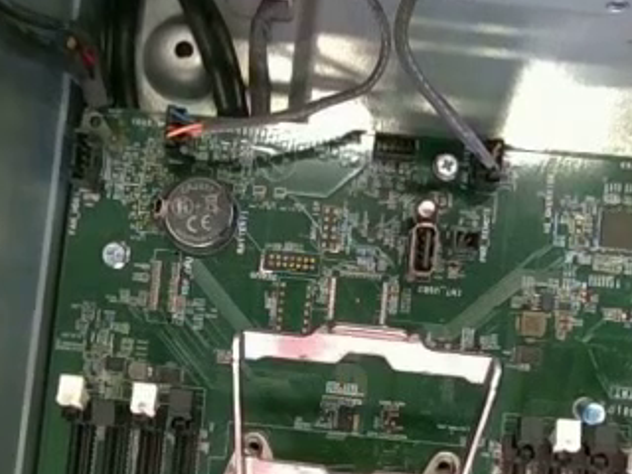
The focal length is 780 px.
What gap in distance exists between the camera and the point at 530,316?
225mm

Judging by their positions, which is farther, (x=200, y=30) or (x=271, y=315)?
(x=200, y=30)

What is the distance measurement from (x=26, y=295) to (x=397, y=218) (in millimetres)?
108

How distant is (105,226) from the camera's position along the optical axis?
9.21 inches

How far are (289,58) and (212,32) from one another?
1.00 inches

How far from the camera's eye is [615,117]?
25.0cm

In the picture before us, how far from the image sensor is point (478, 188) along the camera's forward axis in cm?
23.3

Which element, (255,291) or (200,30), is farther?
(200,30)

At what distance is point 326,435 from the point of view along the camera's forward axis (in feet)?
0.73

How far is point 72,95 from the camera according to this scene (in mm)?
234

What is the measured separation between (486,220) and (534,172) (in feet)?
0.07

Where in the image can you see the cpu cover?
(360,342)

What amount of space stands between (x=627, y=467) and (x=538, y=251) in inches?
2.58

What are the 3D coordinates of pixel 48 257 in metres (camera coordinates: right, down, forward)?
(-0.077, 0.006, 0.227)

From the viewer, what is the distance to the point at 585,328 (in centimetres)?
22.5

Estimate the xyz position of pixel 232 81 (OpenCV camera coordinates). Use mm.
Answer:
(-26, -48, 253)

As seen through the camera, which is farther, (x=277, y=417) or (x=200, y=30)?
(x=200, y=30)

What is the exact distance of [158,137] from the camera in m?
0.24
